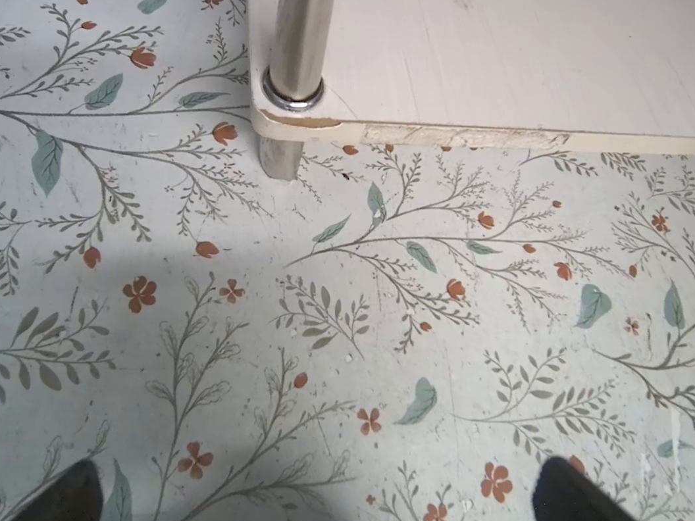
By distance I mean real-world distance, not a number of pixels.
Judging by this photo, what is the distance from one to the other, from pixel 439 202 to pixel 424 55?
8.6cm

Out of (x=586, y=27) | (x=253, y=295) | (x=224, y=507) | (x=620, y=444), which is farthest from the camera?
(x=586, y=27)

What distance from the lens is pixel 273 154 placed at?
0.802 ft

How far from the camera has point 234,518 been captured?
0.644ft

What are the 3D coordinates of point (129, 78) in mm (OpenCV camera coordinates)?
(-137, -107, 264)

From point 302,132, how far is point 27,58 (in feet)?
0.612

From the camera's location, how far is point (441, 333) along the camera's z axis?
0.832 feet

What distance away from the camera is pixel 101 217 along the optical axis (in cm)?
22.8

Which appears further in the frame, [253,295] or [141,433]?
[253,295]

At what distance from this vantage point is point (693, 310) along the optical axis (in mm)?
305

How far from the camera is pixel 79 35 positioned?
0.873ft

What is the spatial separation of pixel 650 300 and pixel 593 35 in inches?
6.40

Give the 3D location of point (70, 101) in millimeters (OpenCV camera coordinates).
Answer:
(-165, -89, 248)

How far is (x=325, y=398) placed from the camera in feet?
0.737

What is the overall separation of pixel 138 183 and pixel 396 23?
16.8 centimetres

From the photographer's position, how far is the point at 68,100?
248mm

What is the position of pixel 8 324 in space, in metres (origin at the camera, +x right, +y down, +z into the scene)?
(-0.159, 0.028, 0.199)

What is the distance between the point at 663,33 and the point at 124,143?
0.354 metres

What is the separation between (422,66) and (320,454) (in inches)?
7.55

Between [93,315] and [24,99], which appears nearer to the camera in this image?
[93,315]

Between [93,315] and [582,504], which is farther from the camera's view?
[93,315]

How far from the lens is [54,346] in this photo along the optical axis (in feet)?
0.659

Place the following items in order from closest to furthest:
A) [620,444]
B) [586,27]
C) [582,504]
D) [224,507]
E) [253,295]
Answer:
1. [582,504]
2. [224,507]
3. [253,295]
4. [620,444]
5. [586,27]
